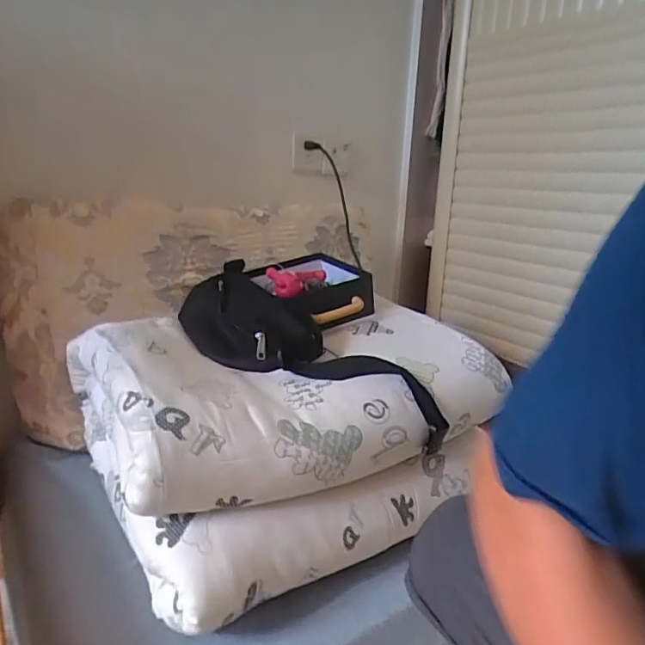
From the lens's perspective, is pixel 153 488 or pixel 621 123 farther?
pixel 153 488

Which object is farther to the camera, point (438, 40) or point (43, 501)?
point (438, 40)

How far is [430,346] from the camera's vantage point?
0.75 meters

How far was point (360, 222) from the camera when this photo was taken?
1.11 metres

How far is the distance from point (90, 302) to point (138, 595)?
455mm

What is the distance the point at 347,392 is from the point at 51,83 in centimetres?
70.0

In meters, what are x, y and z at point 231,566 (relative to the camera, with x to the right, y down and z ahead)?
(-0.095, 0.254, 0.520)

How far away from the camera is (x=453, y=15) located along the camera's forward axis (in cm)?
112.1

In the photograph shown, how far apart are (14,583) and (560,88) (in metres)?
1.34

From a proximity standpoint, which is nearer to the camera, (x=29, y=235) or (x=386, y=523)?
(x=386, y=523)

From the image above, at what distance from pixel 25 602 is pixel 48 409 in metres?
0.30

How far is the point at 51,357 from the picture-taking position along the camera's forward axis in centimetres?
81.5

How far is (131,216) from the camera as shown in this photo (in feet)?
2.75

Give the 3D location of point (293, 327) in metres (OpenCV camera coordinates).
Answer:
(-0.043, 0.007, 0.748)

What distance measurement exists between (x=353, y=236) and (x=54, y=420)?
0.68m

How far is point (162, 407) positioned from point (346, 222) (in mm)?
659

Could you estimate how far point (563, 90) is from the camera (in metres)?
1.07

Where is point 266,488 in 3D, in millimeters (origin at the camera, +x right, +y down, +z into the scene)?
(-62, 182, 549)

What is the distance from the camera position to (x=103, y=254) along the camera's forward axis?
82.6 centimetres

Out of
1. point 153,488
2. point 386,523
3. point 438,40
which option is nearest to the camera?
point 153,488

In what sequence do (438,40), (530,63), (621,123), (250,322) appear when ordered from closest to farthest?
(621,123)
(250,322)
(530,63)
(438,40)

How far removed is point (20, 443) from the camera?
34.07 inches

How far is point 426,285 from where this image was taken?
140.4cm
